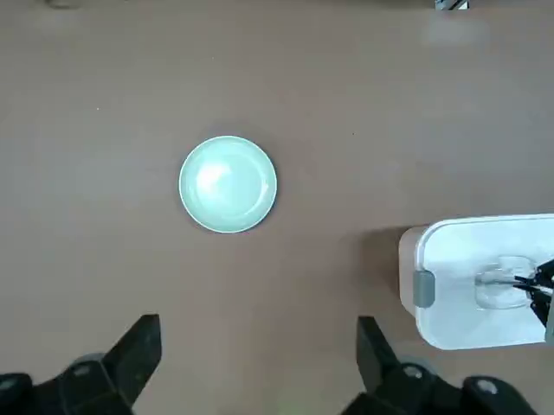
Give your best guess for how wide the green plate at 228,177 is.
20.1 centimeters
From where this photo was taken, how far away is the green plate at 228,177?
71.0 centimeters or so.
